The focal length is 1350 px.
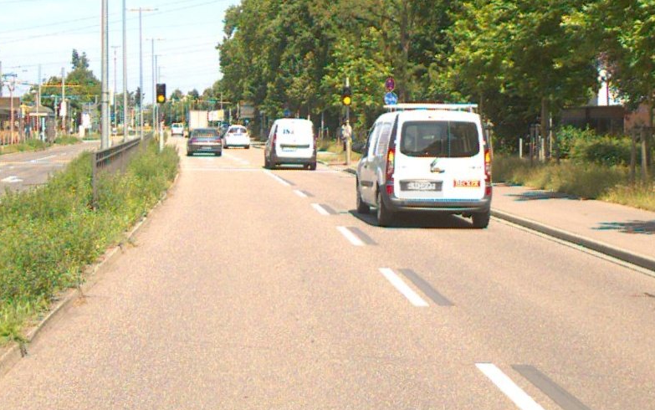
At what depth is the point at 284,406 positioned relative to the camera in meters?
7.56

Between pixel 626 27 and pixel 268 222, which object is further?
pixel 626 27

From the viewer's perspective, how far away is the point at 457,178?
20.5 m

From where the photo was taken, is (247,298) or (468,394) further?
(247,298)

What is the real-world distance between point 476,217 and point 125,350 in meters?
12.1

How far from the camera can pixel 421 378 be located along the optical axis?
28.0ft

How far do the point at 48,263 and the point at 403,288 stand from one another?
3755mm

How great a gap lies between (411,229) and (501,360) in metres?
11.1

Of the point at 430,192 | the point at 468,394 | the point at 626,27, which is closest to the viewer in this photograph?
the point at 468,394

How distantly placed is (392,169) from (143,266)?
665cm

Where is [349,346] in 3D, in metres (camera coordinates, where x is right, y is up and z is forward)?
(0.15, -0.96, 9.65)

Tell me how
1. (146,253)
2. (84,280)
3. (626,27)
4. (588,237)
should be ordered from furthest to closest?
(626,27) > (588,237) > (146,253) > (84,280)

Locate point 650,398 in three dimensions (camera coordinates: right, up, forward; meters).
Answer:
(1.88, -1.07, 8.05)

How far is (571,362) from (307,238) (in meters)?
9.67

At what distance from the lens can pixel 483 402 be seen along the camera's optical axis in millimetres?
7727

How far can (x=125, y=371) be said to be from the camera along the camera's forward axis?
27.6 feet

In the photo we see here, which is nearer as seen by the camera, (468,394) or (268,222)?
(468,394)

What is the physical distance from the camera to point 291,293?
12.7 metres

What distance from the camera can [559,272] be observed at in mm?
14949

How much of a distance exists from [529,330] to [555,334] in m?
0.22

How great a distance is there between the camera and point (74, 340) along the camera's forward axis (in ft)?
31.7

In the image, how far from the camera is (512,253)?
17.1 metres

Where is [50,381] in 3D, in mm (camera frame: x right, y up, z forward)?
(-1663, -1011, 8106)
